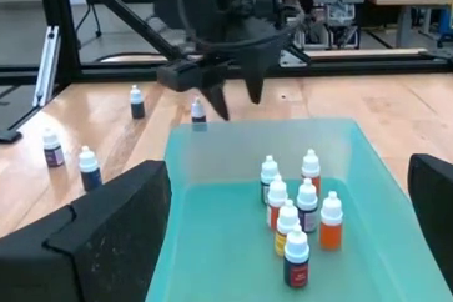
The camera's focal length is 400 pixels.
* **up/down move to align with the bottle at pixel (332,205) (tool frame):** 13.5 cm down
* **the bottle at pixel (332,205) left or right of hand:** right
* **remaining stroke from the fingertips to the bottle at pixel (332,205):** 17.4 cm
